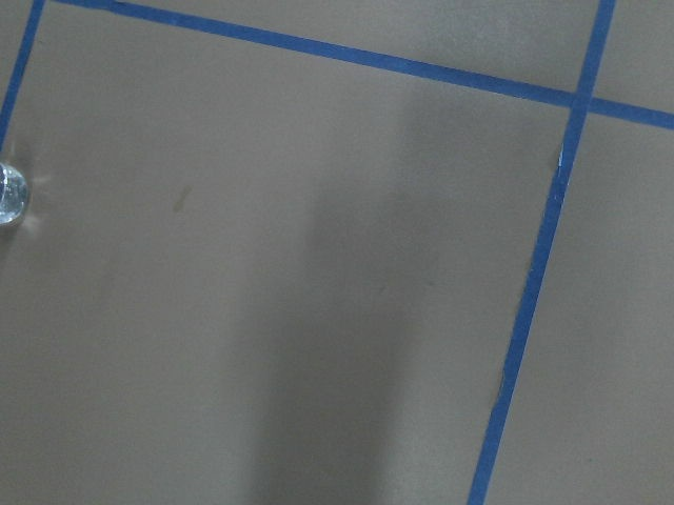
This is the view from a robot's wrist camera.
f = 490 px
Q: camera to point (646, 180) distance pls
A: approximately 31.0cm
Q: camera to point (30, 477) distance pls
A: approximately 35.5cm
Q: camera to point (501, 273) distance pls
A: approximately 31.9cm
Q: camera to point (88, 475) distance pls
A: approximately 35.0cm
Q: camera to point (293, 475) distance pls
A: approximately 33.1cm
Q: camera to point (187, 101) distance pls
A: approximately 35.2cm
